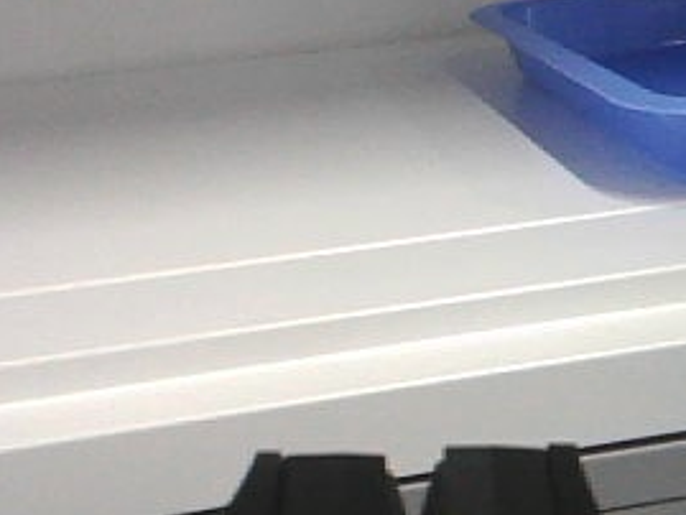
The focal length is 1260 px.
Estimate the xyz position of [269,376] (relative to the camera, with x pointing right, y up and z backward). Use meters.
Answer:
(-0.018, -0.029, -0.307)

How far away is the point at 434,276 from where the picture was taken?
1.128 feet

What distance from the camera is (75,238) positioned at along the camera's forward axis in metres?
0.411

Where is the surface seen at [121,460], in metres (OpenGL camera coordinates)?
(-0.050, -0.046, -0.291)

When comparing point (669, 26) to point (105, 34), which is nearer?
point (669, 26)

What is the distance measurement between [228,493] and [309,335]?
0.142ft

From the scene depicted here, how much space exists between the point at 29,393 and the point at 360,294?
0.088m

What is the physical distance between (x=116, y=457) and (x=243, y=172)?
0.195 metres

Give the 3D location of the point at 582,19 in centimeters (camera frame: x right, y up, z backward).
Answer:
(11.5, 11.5, -59.7)

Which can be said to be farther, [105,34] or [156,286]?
[105,34]

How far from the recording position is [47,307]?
352 mm

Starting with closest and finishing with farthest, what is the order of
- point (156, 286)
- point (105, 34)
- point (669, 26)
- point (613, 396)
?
1. point (613, 396)
2. point (156, 286)
3. point (669, 26)
4. point (105, 34)

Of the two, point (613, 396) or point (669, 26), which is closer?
point (613, 396)

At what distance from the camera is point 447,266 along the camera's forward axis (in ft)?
1.153

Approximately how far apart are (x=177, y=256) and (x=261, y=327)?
3.09 inches

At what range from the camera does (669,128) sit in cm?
37.6

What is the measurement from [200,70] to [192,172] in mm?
219

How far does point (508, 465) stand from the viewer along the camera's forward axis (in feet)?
0.361

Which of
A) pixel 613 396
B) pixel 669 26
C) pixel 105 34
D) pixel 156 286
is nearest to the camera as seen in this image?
pixel 613 396

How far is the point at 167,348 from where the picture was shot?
0.311 meters

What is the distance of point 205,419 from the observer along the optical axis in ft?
0.955

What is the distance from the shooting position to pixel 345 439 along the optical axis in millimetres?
296

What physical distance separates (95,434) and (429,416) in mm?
76
